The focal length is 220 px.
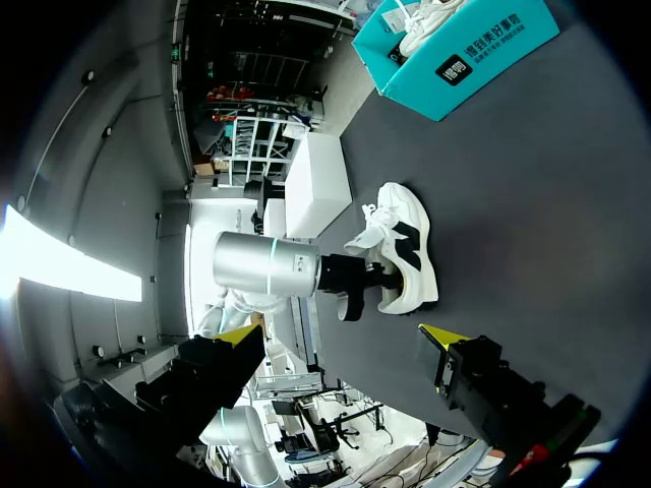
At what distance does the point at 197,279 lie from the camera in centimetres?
402.6

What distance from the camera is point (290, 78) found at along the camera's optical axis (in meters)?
3.99

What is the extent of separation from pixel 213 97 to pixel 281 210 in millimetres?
2537

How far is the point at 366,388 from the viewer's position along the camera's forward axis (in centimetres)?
63.5

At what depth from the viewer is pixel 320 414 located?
353.5 cm

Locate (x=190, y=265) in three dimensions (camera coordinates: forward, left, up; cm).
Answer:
(401.1, 343.3, -36.1)

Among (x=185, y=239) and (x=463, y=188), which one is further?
(x=185, y=239)

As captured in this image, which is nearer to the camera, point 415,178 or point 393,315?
point 415,178

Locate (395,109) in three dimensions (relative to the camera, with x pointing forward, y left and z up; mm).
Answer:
(479, -149, 385)

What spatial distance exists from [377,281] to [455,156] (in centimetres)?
28.8

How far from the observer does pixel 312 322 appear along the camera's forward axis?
1126mm

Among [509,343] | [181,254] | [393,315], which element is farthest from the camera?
[181,254]

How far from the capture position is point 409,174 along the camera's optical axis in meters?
0.46

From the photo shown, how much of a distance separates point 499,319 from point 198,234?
17.560 ft

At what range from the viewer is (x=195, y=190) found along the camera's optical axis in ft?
14.17

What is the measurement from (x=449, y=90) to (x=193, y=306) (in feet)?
17.16

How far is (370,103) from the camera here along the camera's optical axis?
573 mm

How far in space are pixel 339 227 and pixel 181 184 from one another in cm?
524.8

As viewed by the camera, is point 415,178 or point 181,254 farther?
point 181,254

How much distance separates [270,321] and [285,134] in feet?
12.31

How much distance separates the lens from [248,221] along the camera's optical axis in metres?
4.56

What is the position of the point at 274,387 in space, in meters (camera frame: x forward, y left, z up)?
(1.789, 0.685, -1.417)

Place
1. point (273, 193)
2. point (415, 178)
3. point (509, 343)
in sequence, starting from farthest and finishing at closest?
point (273, 193), point (415, 178), point (509, 343)
